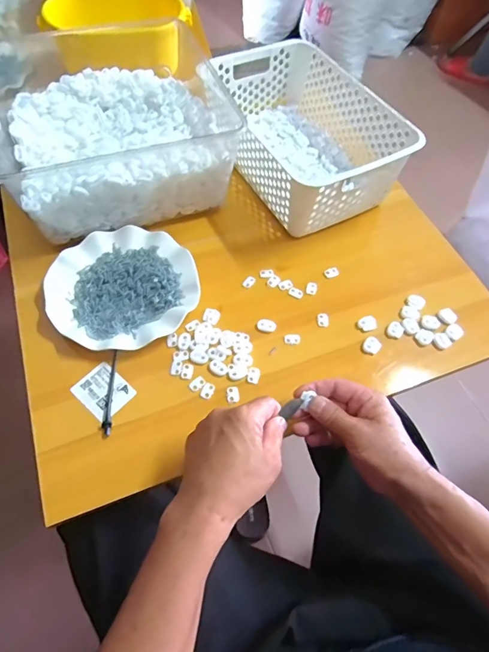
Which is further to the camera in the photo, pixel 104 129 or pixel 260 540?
pixel 260 540

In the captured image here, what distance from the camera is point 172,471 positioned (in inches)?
16.89

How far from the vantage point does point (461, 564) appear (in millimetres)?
358

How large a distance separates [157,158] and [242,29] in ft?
5.77

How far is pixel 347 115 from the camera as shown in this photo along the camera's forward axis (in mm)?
652

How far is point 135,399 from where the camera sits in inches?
18.29

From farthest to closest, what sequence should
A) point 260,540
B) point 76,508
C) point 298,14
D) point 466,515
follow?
point 298,14
point 260,540
point 76,508
point 466,515

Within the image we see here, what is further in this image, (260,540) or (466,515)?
(260,540)

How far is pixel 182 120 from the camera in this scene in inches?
23.32

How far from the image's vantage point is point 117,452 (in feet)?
1.42

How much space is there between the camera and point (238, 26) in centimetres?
187.6

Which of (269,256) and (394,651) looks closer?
(394,651)

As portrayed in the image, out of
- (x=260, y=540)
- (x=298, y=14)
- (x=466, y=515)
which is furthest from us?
(x=298, y=14)

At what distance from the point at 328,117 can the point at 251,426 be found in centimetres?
56.4

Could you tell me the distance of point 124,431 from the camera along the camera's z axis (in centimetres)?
44.6

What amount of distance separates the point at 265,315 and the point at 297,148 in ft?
1.03

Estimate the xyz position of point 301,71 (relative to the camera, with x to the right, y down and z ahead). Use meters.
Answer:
(0.096, -0.429, 0.693)

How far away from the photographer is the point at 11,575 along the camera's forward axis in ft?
2.84

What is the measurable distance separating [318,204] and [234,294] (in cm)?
16.1

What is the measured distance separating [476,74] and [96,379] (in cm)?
200.6

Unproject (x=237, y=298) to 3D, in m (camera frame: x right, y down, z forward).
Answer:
(-0.010, -0.037, 0.541)

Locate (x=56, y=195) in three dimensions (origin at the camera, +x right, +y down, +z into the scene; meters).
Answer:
(-0.222, -0.155, 0.487)

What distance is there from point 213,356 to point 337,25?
1756 mm
